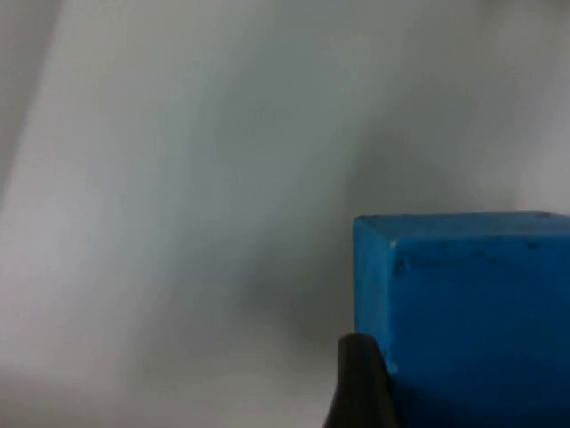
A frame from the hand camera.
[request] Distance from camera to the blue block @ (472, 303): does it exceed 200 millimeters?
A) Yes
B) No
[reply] B)
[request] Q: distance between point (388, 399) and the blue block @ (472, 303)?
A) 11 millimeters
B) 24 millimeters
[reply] B)
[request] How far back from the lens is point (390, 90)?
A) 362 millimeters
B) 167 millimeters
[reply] B)
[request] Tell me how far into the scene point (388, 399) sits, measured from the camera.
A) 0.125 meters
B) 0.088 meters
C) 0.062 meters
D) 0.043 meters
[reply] B)
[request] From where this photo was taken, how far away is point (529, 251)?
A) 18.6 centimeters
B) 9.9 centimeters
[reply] B)
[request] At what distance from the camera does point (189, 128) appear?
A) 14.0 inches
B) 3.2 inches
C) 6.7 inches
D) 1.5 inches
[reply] C)
